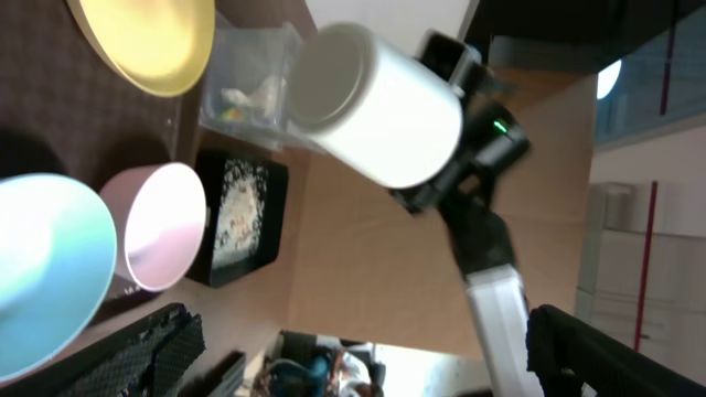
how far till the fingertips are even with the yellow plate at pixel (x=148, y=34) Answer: 30.0 centimetres.
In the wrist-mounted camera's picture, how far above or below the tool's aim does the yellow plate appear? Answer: 6.4 centimetres up.
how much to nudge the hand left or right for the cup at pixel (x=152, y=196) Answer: 20.4 centimetres left.
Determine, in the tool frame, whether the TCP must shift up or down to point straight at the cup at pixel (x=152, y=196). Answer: Down.
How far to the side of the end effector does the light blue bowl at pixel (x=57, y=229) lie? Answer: 21.6 centimetres left.
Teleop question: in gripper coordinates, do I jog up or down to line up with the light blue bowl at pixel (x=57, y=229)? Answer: Down.
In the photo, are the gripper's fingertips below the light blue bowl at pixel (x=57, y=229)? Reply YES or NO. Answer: YES.
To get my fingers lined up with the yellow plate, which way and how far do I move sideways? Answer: 19.7 centimetres left.
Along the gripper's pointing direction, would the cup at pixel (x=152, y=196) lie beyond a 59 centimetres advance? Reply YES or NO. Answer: NO.
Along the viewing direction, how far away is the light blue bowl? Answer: 25.7 centimetres.
